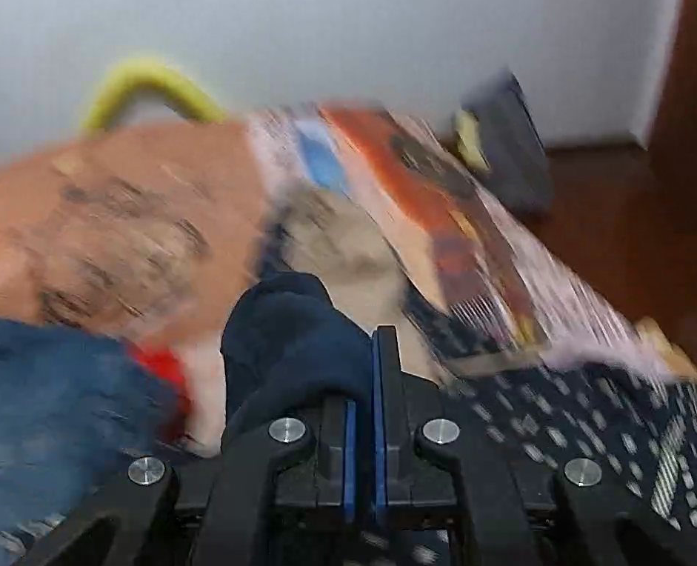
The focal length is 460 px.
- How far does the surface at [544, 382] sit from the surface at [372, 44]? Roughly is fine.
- 125 centimetres.
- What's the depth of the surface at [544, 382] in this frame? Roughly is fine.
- 36 centimetres.
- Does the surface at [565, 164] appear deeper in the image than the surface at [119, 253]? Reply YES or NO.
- YES.
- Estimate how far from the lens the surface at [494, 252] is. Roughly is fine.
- 57 centimetres.
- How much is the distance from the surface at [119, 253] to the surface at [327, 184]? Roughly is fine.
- 27 centimetres.
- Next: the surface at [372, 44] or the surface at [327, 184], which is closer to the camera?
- The surface at [327, 184].
